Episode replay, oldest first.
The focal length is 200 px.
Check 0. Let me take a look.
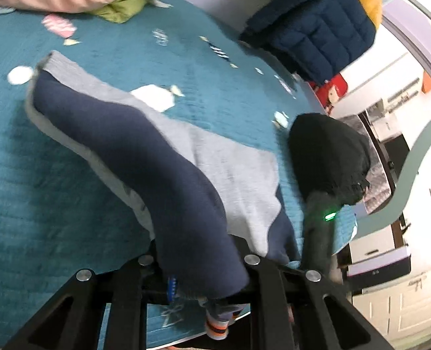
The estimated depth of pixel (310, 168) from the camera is 0.496 m.
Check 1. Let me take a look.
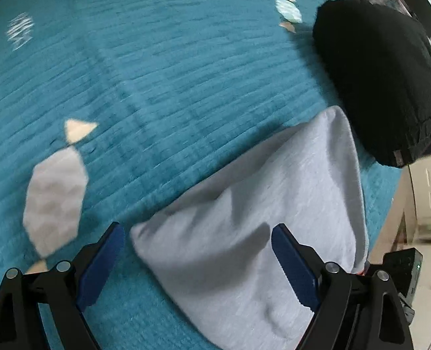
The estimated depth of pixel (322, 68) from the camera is 0.301 m.
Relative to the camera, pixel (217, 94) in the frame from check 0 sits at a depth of 0.461 m.
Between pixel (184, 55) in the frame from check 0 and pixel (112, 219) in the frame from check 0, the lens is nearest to pixel (112, 219) in the frame from check 0.
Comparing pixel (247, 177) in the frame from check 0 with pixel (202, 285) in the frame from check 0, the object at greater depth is pixel (247, 177) in the frame from check 0.
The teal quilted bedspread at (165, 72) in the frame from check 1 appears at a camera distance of 0.188 m.
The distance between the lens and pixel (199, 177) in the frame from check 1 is 0.187 m.
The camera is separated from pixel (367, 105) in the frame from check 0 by 1.524 m.
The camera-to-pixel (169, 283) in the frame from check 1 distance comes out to 0.140 m.
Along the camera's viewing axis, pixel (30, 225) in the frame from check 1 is 0.120 m out.
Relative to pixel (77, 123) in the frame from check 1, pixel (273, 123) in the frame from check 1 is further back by 0.081 m.
